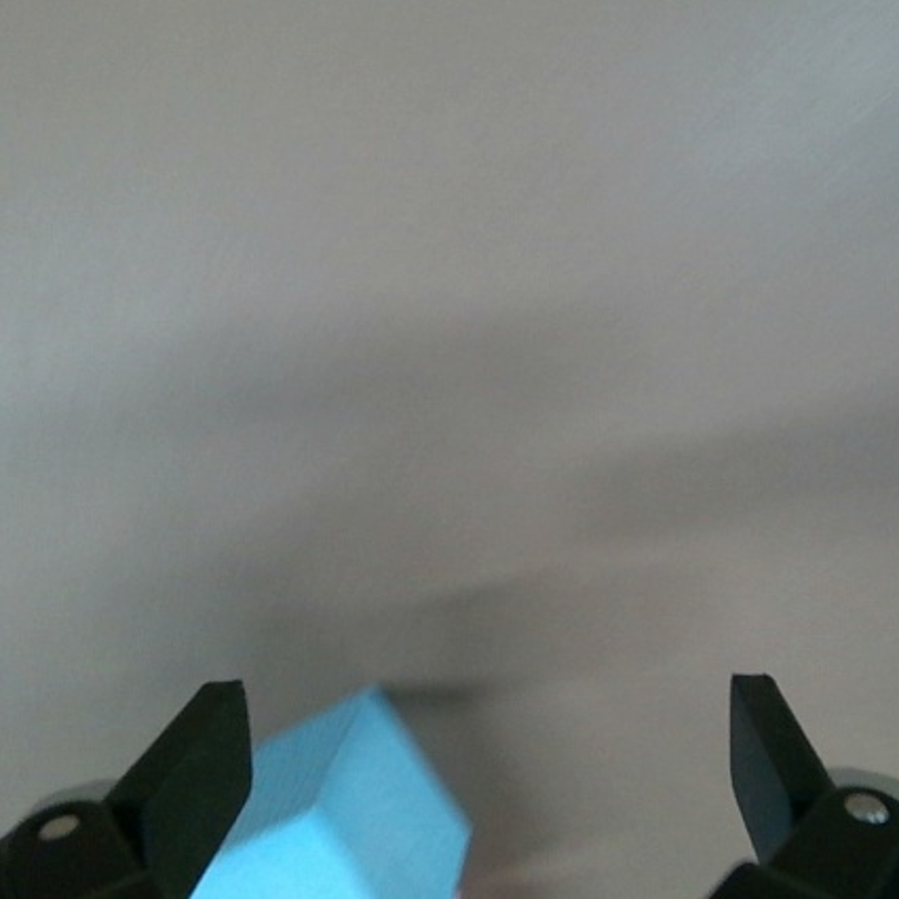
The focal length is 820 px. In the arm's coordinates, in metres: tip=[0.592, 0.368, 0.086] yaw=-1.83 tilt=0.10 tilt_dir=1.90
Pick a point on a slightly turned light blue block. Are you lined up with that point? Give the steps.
Slightly turned light blue block: at (351, 815)
Going straight down, the gripper lands at: (530, 541)
Error right in the picture ≈ -0.048 m
Error up in the picture ≈ -0.065 m
Picture right, in the arm's axes = (cos(yaw), sin(yaw)) = (cos(-1.83), sin(-1.83)) = (-0.256, -0.967)
Picture up, in the arm's axes = (-sin(yaw), cos(yaw)) = (0.967, -0.256)
Move = error right · picture right + error up · picture up = -0.048 · (-0.256, -0.967) + (-0.065) · (0.967, -0.256) = (-0.051, 0.063) m
New position = tip + move = (0.592, 0.368) + (-0.051, 0.063) = (0.541, 0.431) m
Length of the move = √((-0.051)² + 0.063²) = 0.081 m
Lined up (within 0.02 m)? 0.081 ≥ 0.02, so no
